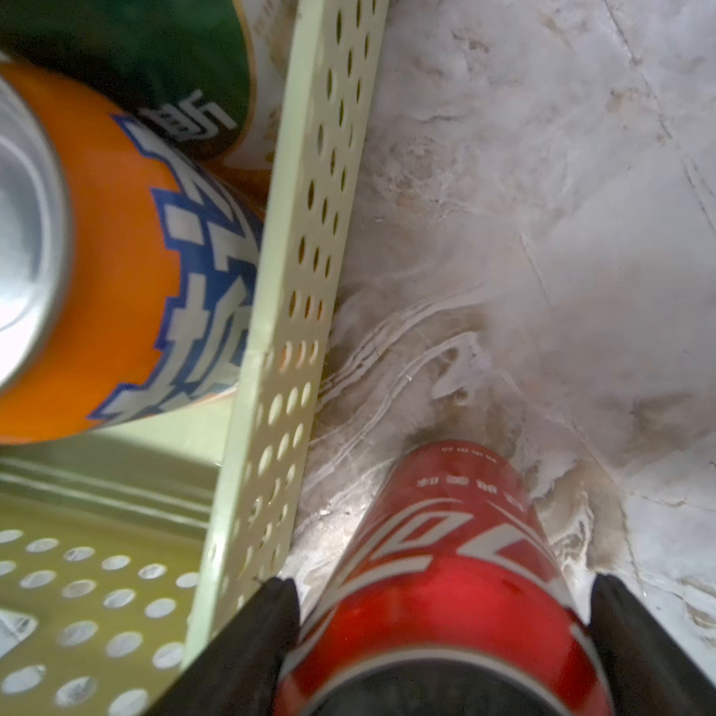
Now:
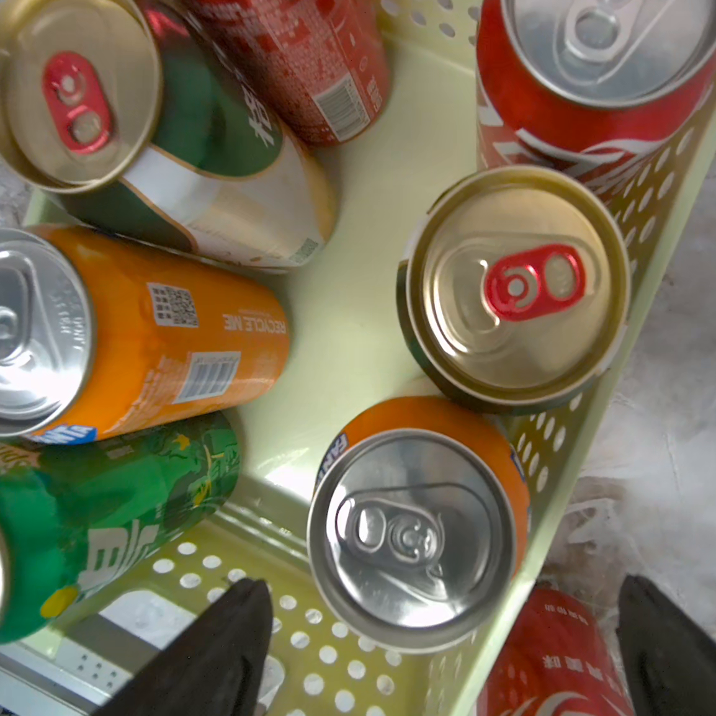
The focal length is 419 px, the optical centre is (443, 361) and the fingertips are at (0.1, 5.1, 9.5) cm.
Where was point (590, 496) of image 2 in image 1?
[447, 334]
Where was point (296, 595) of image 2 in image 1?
[96, 545]
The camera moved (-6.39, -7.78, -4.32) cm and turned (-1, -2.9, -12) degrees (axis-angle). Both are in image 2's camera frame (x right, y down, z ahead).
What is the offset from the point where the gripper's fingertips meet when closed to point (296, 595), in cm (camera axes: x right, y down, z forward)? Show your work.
Same point in image 1: (96, 545)
Lens distortion: small
Corrected for the turn = (96, 545) rotated by (1, 2.9, 12) degrees = (104, 459)
Shift in x = 104 - 296 = -192 px
Pixels from centre = 104 - 443 = -339 px
Depth = (focal length * move right - pixels from centre * move ahead) / shift = (419 * (-6.39) - (-339) * (-4.32)) / (-192) = (-2677.41 - 1464.48) / (-192) = -4141.89 / (-192) = 21.6 cm
Right of the camera: about -7.6 cm
Down from the camera: about 11.3 cm
Offset = (right, down, depth) - fingertips = (-7.6, 11.3, 21.6) - (0.1, 5.1, 9.5) = (-7.7, 6.2, 12.1) cm
Between the fingers? no
